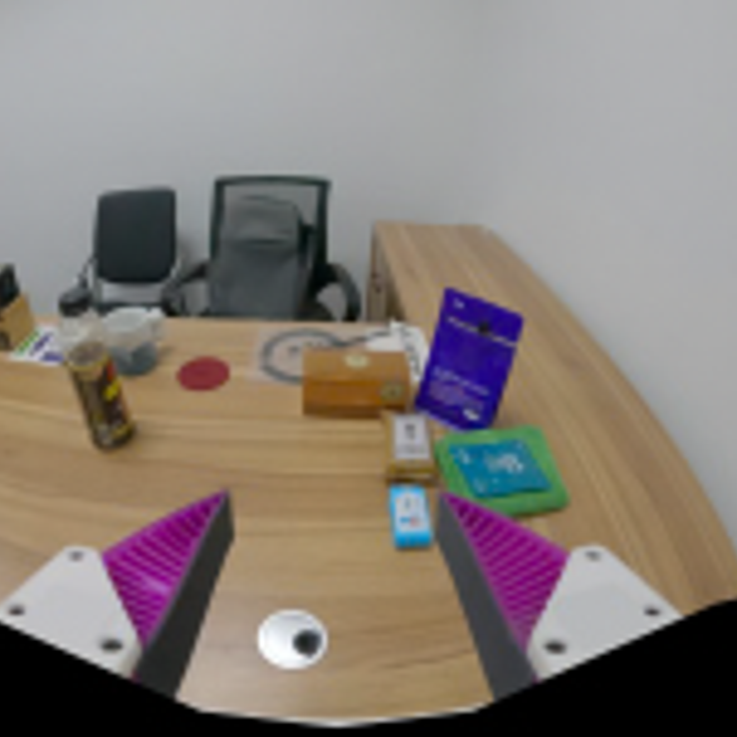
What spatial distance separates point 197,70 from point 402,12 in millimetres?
898

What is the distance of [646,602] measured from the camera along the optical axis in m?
0.068

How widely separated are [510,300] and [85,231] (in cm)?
190.2

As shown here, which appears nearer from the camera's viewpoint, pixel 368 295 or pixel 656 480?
pixel 656 480

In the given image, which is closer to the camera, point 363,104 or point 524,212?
point 524,212

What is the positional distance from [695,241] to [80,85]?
2.267m

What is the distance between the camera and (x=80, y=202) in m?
1.574

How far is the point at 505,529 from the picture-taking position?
0.121 meters

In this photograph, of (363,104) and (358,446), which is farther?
(363,104)

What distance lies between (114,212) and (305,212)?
0.806 m

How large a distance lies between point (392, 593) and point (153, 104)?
1.919m

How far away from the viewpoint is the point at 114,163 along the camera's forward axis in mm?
1506

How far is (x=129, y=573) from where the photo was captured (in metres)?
0.088

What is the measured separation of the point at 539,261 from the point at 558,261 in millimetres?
113

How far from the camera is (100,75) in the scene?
1247 millimetres

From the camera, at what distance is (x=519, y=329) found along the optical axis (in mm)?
550

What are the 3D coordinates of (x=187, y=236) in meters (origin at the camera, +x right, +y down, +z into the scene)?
(-0.821, -0.596, 1.759)

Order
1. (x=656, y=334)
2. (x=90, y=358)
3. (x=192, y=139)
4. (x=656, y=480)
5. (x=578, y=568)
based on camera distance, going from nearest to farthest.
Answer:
1. (x=578, y=568)
2. (x=90, y=358)
3. (x=656, y=480)
4. (x=656, y=334)
5. (x=192, y=139)

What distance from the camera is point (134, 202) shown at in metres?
1.415

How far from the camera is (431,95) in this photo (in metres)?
1.518

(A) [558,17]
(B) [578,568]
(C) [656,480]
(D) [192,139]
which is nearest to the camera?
(B) [578,568]

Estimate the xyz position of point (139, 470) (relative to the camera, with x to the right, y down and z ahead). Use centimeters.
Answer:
(-30.1, 14.2, 49.8)

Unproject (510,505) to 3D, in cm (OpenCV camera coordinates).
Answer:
(17.7, 17.1, 49.3)
